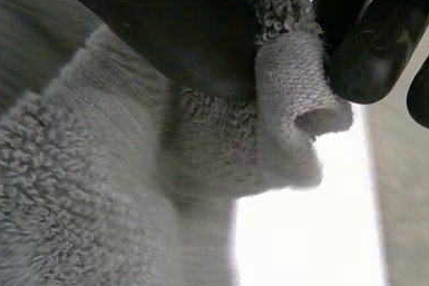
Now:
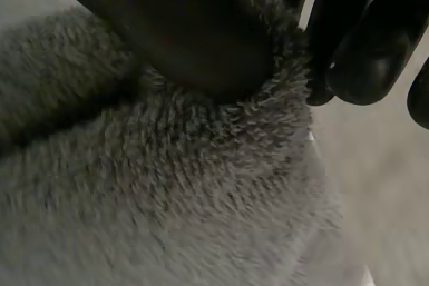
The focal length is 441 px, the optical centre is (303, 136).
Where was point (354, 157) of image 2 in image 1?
[412, 223]
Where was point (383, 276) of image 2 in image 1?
out of view
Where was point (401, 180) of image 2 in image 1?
out of view
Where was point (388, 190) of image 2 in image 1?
out of view
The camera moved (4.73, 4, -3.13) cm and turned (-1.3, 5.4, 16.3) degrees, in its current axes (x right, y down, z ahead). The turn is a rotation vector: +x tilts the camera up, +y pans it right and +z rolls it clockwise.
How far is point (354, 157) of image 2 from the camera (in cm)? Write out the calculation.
Match in image 1: (412, 223)
Lens distortion: small
Corrected for the turn = (412, 223) rotated by (1.3, -5.4, -16.3) degrees = (387, 184)
Disparity in x = 387 - 354 = 33 px
Pixels from centre = 387 - 303 = 84 px
Depth = (focal length × move right - pixels from centre × move ahead) / disparity = (441 × 4.73 - 84 × (-3.13)) / 33 = (2085.93 - (-262.92)) / 33 = 2348.85 / 33 = 71.2 cm
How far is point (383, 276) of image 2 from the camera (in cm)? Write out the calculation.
Match in image 1: out of view, so can't triangulate
Depth ≈ 66.2 cm
